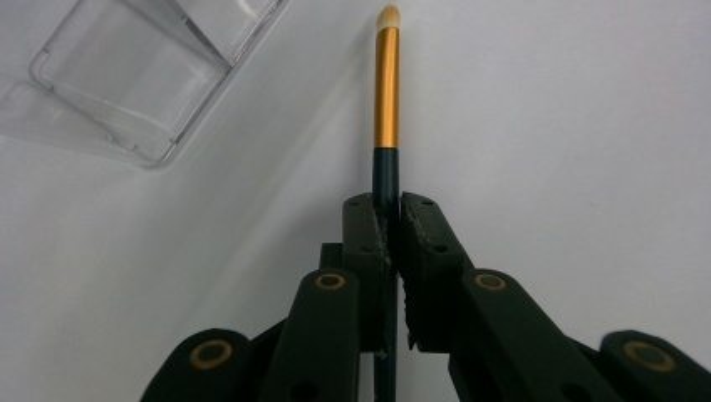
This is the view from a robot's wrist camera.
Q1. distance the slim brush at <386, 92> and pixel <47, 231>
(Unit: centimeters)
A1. 12.2

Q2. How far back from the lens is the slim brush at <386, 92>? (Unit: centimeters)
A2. 9.4

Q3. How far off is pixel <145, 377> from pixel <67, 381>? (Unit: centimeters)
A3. 2.6

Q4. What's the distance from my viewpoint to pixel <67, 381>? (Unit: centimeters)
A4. 12.1

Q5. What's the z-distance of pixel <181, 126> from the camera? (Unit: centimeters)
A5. 12.2

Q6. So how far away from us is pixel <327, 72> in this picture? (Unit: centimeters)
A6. 12.4

